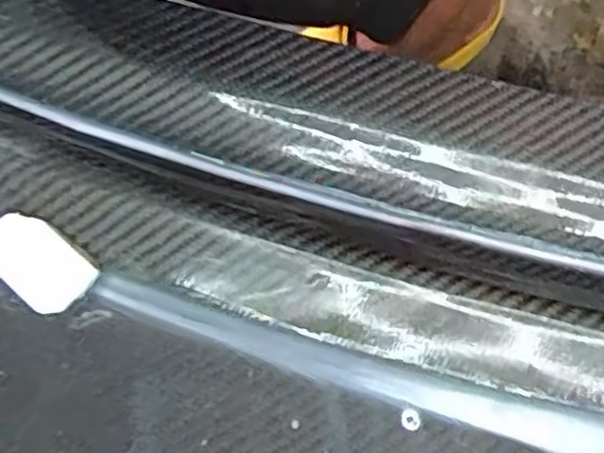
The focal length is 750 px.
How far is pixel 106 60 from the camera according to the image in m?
0.358

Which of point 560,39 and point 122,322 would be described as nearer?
point 122,322

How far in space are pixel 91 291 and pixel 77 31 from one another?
0.396 ft

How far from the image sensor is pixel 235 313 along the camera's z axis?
0.327 m

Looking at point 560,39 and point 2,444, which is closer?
point 2,444

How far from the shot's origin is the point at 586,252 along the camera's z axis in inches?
13.23

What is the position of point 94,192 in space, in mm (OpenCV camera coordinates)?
(-88, -14, 333)

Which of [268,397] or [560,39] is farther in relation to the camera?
[560,39]

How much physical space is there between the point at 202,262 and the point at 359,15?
222 millimetres

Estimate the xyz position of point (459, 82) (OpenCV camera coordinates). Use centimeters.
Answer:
(7.2, -6.6, 33.9)

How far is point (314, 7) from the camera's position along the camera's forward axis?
1.458ft

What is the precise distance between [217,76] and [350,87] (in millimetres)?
60

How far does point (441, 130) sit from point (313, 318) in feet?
0.336

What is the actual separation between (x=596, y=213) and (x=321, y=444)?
16.1 centimetres

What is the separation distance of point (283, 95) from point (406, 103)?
56mm

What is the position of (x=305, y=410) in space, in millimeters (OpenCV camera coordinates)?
(2, 77, 317)

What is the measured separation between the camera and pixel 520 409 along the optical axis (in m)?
0.309

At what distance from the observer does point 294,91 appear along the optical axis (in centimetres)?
34.3

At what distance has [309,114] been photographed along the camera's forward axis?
341mm

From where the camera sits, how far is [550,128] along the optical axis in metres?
0.332

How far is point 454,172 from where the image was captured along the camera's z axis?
337 mm
